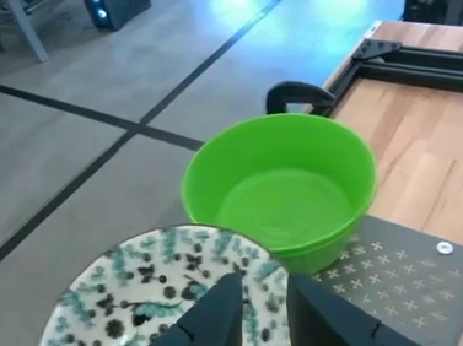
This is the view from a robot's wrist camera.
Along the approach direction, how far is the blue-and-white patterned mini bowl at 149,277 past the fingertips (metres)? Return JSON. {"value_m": 0.092}
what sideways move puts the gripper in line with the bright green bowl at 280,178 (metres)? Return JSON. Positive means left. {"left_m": -0.028}
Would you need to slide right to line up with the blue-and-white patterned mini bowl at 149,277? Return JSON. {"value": false}
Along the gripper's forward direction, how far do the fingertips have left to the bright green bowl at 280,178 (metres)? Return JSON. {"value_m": 0.203}
